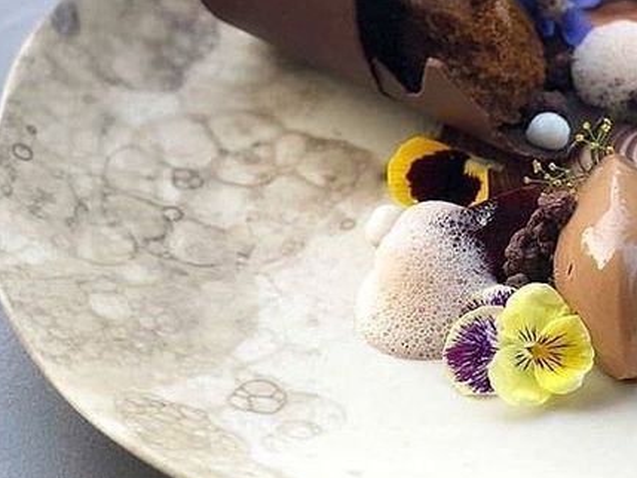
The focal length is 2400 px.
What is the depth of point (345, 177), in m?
0.436
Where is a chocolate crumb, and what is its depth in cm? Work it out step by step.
Pixel: (538, 239)
Edge pixels: (514, 285), (566, 190)
Size in the image = sqrt((566 - 514)^2 + (285 - 190)^2) = 108 px
True size ≈ 1.8 cm
Depth = focal length * true size / size in the image = 2400 * 1.8 / 108 = 40.0 cm
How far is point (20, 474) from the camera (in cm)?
39.3
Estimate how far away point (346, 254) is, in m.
0.419
